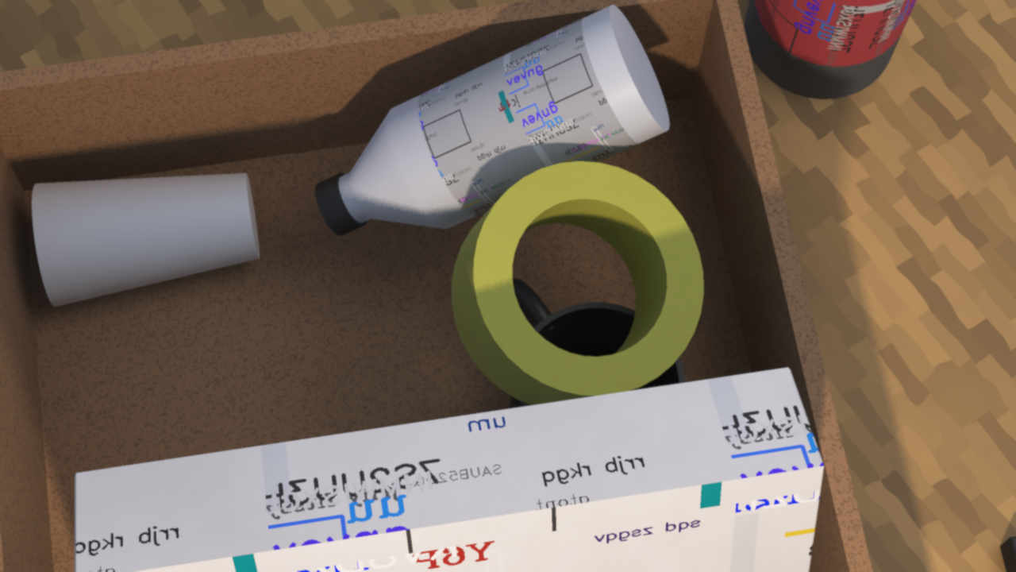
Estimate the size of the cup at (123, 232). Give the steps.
Physical size ≈ 11.3 cm
Endpoints: (35, 246), (254, 213)
Size in the image = √((254 - 35)² + (246 - 213)²) = 221 px
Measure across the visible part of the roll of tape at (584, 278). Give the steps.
Physical size ≈ 12.0 cm
Endpoints: (451, 298), (700, 261)
Size in the image = √((700 - 451)² + (298 - 261)²) = 252 px
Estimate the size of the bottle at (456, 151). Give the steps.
Physical size ≈ 18.2 cm
Endpoints: (322, 213), (649, 63)
Size in the image = √((649 - 322)² + (213 - 63)²) = 360 px
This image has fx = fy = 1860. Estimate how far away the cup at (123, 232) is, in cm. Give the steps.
Distance = focal length · physical size / size in the image = 1860 · 11.3 / 221 = 95.1 cm
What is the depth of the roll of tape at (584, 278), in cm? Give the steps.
Distance = focal length · physical size / size in the image = 1860 · 12.0 / 252 = 88.6 cm
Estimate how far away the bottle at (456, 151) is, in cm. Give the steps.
Distance = focal length · physical size / size in the image = 1860 · 18.2 / 360 = 94.0 cm
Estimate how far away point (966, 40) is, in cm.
108.4
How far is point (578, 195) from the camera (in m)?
0.881
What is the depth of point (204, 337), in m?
1.007
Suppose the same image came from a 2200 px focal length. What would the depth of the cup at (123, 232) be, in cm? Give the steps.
Distance = focal length · physical size / size in the image = 2200 · 11.3 / 221 = 112.5 cm
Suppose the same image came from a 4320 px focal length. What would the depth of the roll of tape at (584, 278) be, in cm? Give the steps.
Distance = focal length · physical size / size in the image = 4320 · 12.0 / 252 = 205.7 cm
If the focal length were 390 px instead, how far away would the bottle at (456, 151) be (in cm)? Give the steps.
Distance = focal length · physical size / size in the image = 390 · 18.2 / 360 = 19.7 cm
